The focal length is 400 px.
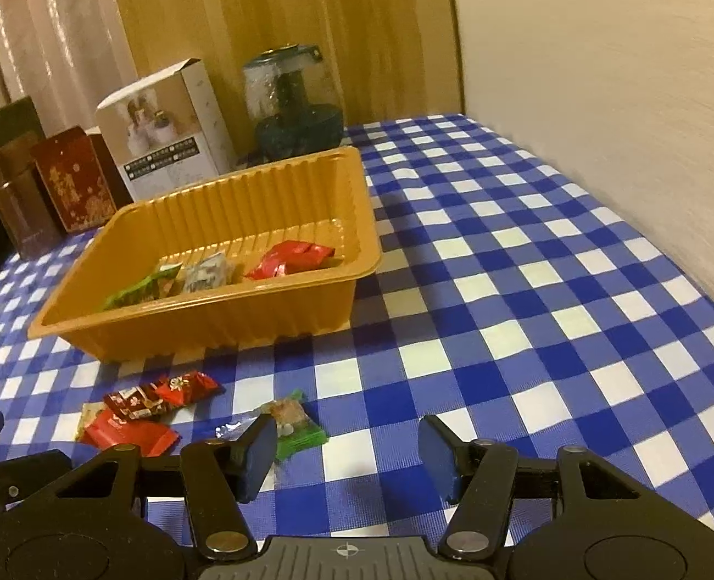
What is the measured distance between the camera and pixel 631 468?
0.16m

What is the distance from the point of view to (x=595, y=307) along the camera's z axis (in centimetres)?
25.5

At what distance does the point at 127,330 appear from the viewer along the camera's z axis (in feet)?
0.84

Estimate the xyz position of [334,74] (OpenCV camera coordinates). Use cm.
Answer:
(-3.2, -33.8, 58.0)

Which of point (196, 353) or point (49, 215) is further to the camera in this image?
point (49, 215)

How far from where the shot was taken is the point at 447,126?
59.3 centimetres

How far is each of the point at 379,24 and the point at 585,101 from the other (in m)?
0.35

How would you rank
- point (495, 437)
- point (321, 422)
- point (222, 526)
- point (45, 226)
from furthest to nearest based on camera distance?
point (45, 226)
point (321, 422)
point (495, 437)
point (222, 526)

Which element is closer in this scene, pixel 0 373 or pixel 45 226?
pixel 0 373

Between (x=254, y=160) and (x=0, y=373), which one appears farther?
(x=254, y=160)

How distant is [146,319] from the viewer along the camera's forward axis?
24.9 centimetres

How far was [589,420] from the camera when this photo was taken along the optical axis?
0.622ft

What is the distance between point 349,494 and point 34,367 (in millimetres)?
337

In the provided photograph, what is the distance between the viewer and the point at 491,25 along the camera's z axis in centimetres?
46.2

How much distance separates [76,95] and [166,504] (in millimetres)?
1572

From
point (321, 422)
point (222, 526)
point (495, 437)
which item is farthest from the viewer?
point (321, 422)

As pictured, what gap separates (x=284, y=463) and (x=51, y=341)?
309 millimetres

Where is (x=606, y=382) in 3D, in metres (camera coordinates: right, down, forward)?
(0.148, 0.051, 0.206)

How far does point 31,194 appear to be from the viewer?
471mm

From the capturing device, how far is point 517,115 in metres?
0.49

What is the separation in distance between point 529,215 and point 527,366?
0.610 feet

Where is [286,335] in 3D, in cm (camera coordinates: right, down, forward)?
(-4.9, 3.1, 28.1)

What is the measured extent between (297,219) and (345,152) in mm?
82
